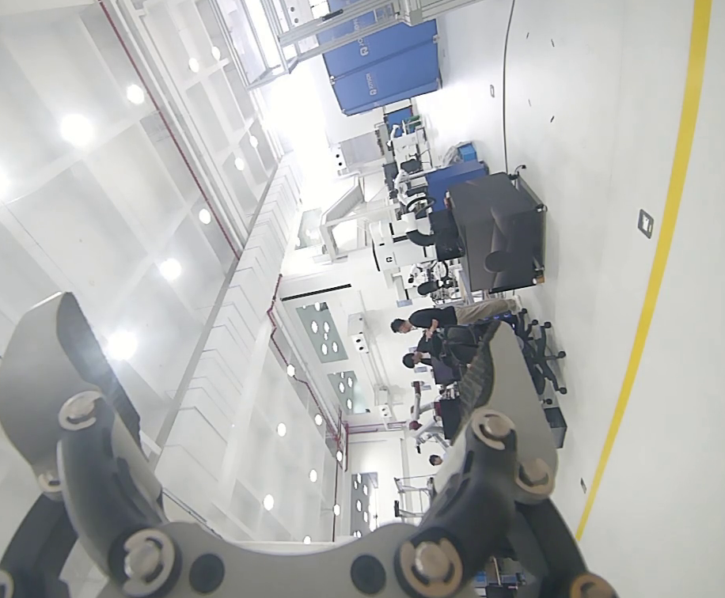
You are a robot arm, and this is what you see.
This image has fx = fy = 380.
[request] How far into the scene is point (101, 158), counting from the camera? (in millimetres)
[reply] 4169 mm
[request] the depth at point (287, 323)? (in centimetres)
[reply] 709.5 cm
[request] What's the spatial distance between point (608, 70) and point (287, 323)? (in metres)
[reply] 6.054 m
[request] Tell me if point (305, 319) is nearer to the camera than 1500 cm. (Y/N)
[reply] Y
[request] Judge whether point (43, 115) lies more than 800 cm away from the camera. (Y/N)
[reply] N
